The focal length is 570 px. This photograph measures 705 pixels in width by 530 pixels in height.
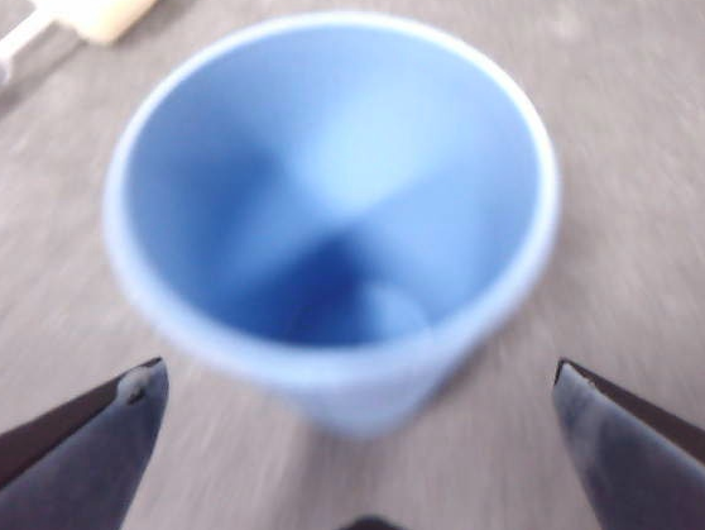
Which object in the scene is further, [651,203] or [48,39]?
[48,39]

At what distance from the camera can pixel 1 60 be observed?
27.1cm

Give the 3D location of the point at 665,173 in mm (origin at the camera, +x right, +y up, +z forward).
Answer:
(125, 36, 226)

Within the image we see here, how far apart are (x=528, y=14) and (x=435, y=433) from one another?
0.668ft

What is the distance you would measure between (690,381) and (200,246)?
16.5 cm

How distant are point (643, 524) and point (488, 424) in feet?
0.354

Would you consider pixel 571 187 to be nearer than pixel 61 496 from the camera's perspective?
No

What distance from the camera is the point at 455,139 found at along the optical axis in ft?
0.419

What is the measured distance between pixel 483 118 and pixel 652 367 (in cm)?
12.2

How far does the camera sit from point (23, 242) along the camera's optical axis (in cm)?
22.9

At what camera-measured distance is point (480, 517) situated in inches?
6.85

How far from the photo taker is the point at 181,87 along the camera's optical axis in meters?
0.115

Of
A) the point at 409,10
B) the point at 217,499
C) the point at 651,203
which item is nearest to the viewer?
the point at 217,499

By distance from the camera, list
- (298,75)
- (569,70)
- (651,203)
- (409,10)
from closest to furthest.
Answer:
1. (298,75)
2. (651,203)
3. (569,70)
4. (409,10)

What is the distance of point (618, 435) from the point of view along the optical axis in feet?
0.289

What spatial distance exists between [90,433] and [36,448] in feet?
0.040

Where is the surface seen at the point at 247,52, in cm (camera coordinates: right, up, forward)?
(-2.2, 4.4, 12.0)

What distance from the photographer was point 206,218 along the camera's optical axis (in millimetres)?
126

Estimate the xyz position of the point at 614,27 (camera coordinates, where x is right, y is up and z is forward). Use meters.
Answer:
(0.123, 0.111, 0.265)

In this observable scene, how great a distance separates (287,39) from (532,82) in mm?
165

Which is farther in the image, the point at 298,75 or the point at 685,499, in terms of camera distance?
the point at 298,75

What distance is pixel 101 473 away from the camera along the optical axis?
8.3 centimetres

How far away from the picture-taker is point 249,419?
19.1 centimetres
